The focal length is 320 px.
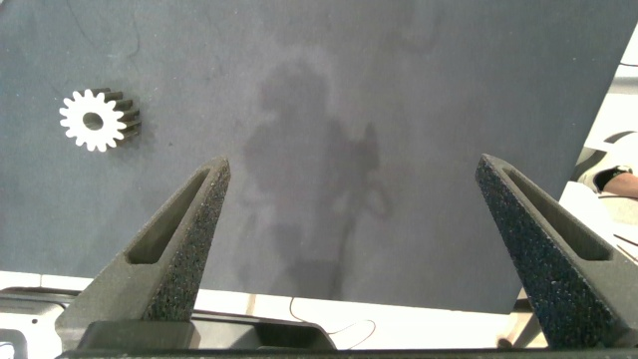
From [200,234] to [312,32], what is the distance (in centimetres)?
24.1

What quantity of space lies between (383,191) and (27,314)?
0.448m

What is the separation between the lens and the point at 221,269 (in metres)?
0.351

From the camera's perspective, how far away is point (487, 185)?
0.118 m

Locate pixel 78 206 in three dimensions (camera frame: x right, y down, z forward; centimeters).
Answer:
(-24.1, 2.6, 31.5)

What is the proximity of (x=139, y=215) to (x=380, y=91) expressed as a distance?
0.881 feet

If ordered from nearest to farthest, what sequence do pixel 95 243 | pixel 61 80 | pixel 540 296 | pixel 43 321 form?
pixel 540 296 < pixel 61 80 < pixel 95 243 < pixel 43 321

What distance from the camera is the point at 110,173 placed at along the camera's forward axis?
1.010 ft

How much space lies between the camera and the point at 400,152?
1.078ft

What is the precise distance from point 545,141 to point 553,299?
320mm

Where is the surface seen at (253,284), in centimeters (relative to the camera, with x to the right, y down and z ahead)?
(-7.8, 11.7, 36.1)

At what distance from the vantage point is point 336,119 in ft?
1.025

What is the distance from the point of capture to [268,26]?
28.1 centimetres

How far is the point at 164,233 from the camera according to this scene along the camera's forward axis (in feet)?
0.295

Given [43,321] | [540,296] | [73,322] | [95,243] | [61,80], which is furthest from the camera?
[43,321]

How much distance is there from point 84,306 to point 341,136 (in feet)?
0.885

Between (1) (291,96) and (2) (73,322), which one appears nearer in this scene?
(2) (73,322)

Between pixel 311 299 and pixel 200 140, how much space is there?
217 millimetres

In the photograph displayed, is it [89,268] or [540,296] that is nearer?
[540,296]

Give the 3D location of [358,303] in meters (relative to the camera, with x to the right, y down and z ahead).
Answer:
(0.041, 0.147, 0.383)

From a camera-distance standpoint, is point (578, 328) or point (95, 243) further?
point (95, 243)

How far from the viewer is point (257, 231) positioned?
1.120ft

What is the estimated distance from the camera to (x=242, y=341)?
425mm
